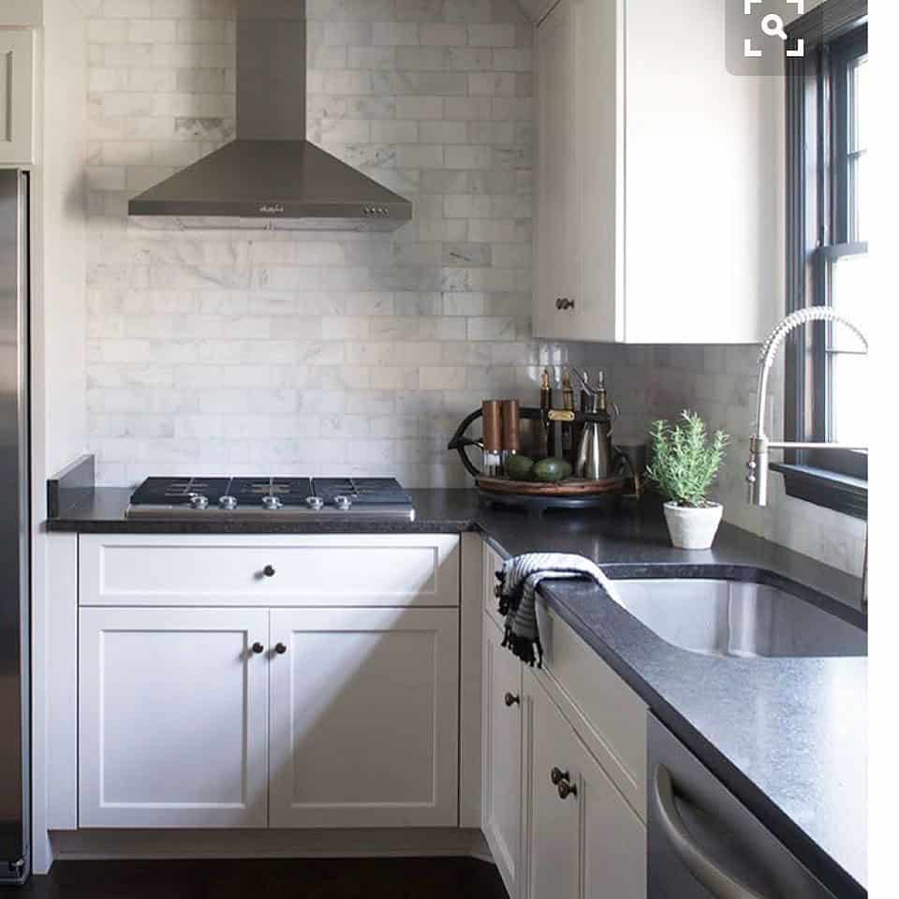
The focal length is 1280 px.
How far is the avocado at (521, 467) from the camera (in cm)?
367.4
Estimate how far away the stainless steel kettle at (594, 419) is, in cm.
370.7
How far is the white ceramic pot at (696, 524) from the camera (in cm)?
299.8
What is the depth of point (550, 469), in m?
3.617
